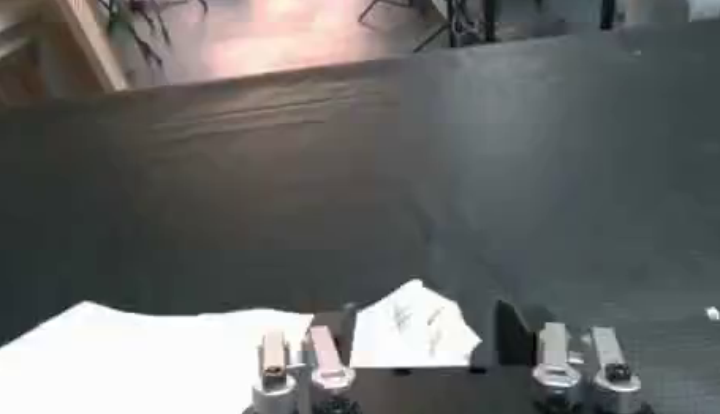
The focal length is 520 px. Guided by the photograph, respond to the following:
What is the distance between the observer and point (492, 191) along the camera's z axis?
29.2 centimetres

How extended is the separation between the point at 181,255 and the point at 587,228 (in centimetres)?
22.2

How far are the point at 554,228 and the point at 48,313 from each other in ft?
0.88

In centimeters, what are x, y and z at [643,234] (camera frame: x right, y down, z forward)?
(13.9, 1.4, 24.2)

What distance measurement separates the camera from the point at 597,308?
0.700 feet

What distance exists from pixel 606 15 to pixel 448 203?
2395mm

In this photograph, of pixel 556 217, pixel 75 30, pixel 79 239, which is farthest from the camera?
pixel 75 30

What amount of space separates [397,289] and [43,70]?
1.13 meters

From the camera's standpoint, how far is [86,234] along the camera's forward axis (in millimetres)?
338

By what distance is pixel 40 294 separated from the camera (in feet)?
0.98

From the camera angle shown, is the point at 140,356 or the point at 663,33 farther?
the point at 663,33

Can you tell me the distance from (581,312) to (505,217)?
7.2cm

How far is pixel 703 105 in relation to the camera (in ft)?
1.06

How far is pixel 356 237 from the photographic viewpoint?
0.929 ft

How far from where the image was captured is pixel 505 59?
0.43 m

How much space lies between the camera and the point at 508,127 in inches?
13.60

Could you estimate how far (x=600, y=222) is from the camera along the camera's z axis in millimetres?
255

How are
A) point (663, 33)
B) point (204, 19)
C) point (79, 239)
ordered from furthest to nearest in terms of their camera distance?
point (204, 19), point (663, 33), point (79, 239)

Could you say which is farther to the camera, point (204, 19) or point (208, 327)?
point (204, 19)

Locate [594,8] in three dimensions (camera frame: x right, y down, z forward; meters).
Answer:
(1.425, -1.206, 2.979)

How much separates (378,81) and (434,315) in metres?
0.27

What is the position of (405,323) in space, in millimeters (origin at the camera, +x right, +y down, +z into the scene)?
(20, 50, 224)

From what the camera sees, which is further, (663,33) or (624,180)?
(663,33)
